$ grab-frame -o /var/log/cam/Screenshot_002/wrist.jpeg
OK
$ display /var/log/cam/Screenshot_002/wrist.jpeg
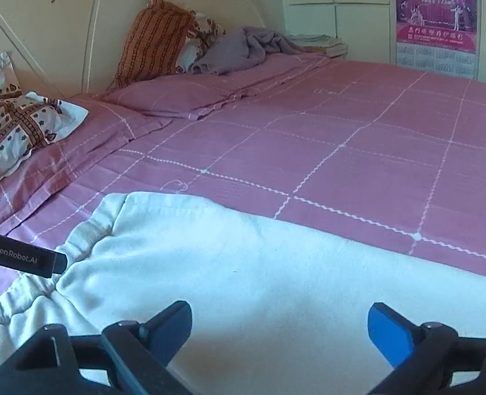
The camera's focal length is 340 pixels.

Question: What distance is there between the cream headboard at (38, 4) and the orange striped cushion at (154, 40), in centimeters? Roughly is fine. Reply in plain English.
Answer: ~39 centimetres

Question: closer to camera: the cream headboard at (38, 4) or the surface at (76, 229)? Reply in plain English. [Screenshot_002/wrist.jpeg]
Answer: The surface at (76, 229) is closer to the camera.

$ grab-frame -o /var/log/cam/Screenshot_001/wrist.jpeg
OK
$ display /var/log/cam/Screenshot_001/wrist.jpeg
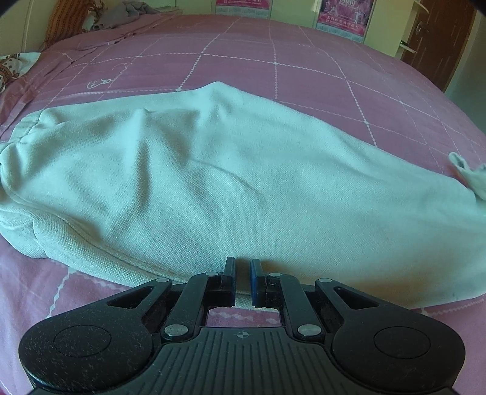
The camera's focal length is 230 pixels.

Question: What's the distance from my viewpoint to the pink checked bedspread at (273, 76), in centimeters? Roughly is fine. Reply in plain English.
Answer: About 36 centimetres.

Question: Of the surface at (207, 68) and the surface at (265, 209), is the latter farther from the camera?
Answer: nope

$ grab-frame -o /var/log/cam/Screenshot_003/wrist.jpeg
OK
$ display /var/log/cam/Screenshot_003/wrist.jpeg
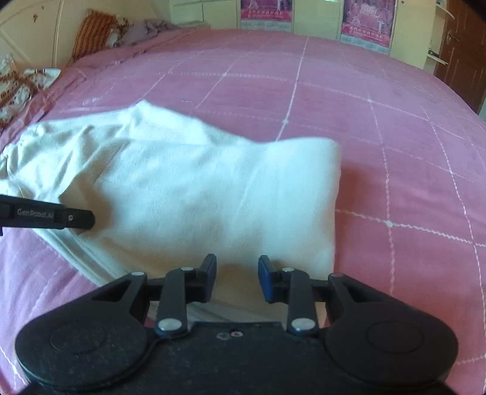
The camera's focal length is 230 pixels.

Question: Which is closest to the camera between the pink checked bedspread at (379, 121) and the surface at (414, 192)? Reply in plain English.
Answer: The surface at (414, 192) is nearer.

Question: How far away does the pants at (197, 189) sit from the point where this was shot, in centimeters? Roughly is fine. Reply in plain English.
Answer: I'd say 22 centimetres.

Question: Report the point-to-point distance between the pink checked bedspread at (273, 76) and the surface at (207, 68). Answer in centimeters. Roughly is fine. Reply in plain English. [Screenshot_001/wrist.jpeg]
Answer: approx 12 centimetres

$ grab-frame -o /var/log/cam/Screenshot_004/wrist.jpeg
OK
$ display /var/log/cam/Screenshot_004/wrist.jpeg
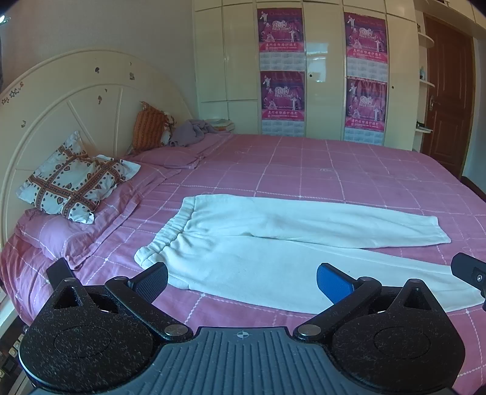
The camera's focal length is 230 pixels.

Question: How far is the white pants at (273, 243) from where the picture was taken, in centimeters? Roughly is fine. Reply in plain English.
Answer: Estimated at 56 centimetres.

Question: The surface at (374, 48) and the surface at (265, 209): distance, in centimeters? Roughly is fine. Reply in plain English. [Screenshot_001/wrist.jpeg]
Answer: 201 centimetres or so.

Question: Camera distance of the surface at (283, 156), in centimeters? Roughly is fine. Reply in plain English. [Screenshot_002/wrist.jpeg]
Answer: About 49 centimetres.

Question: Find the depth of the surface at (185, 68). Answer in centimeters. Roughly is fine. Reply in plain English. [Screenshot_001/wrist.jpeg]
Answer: Roughly 35 centimetres.

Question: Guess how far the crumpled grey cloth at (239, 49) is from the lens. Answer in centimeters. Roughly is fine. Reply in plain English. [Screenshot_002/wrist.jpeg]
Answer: Maybe 104 centimetres.

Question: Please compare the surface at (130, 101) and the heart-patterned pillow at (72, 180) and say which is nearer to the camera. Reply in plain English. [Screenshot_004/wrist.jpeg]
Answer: The heart-patterned pillow at (72, 180) is closer.

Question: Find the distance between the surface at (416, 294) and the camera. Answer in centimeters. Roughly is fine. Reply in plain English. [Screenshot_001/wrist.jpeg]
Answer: Looks like 15 centimetres.

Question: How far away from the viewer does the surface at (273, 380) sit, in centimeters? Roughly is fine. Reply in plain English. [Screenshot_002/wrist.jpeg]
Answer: The depth is 21 centimetres.

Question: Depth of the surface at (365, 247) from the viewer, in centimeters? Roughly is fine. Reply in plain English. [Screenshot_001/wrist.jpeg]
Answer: The surface at (365, 247) sits about 18 centimetres away.

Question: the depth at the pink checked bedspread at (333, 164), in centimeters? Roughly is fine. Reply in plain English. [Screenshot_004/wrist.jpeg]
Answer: Around 102 centimetres.

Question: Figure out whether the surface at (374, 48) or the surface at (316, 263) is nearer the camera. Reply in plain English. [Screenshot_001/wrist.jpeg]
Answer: I'd say the surface at (316, 263).

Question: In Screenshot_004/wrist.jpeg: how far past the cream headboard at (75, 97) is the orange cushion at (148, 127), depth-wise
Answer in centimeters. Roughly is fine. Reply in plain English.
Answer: The orange cushion at (148, 127) is farther by 43 centimetres.

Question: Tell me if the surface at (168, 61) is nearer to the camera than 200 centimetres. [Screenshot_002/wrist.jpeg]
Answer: yep

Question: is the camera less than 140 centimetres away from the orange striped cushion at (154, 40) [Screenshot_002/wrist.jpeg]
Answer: yep

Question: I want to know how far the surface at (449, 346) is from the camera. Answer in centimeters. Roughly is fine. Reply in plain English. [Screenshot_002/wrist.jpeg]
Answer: The depth is 7 centimetres.

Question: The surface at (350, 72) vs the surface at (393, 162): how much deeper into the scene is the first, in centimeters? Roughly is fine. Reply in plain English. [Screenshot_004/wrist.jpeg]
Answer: 47 centimetres.

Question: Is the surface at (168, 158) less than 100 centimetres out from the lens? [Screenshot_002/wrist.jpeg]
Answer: yep

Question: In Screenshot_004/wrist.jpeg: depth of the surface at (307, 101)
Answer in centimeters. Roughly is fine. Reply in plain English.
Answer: Maybe 178 centimetres.

